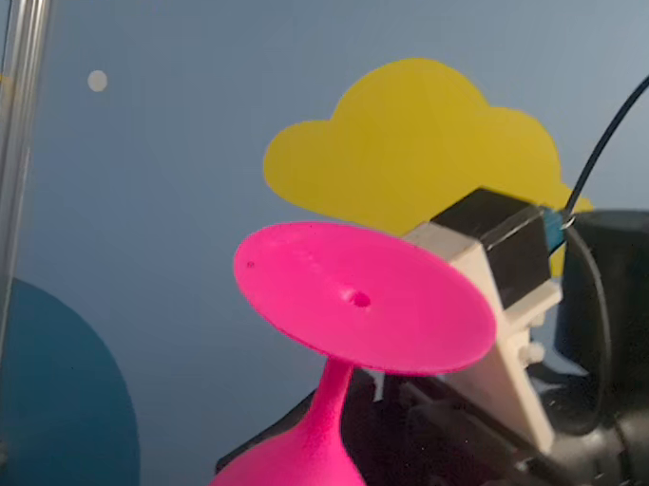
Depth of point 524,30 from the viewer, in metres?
0.693 m from the camera.

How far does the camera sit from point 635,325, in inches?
Maybe 11.6 in.

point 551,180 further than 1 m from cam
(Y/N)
N

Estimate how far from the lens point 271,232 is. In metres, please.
Maybe 0.191 m.

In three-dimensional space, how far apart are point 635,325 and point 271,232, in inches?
Roughly 7.2 in in a straight line.

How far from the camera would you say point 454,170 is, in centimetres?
The depth is 71.1 cm.

